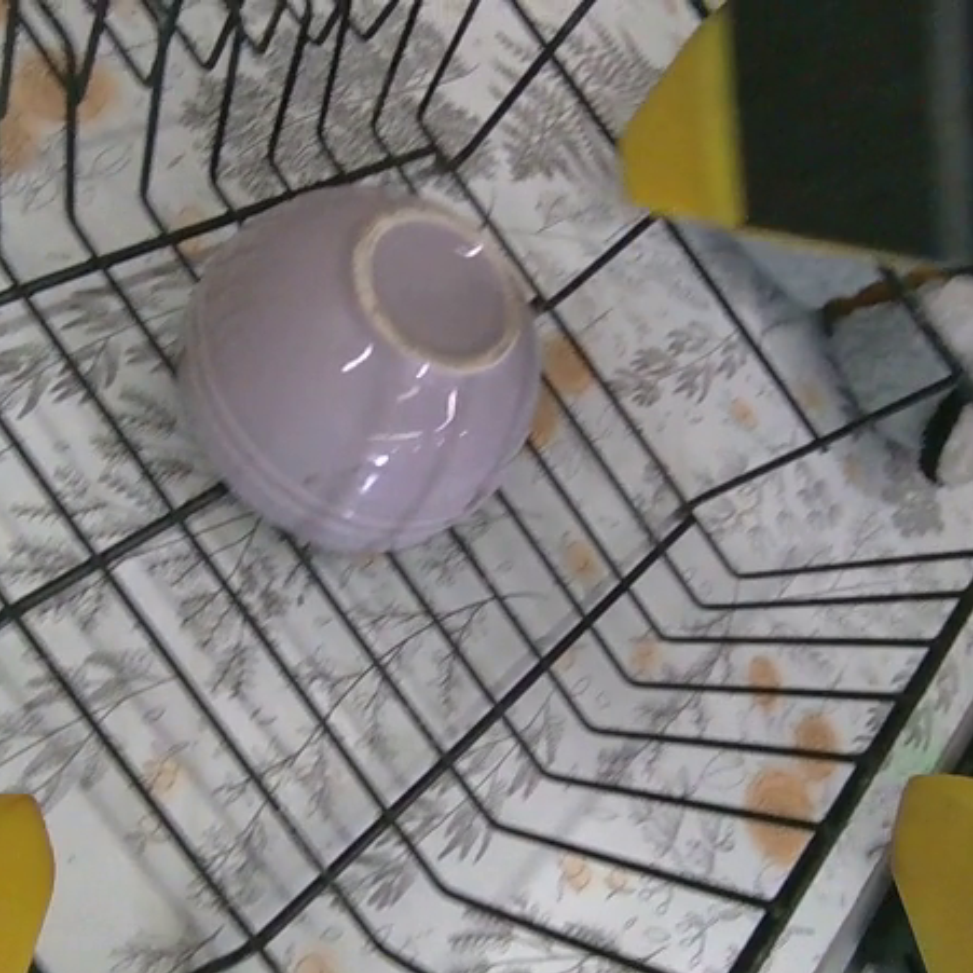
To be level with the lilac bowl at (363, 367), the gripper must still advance 14.2 cm.
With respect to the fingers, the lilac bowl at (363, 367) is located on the left.
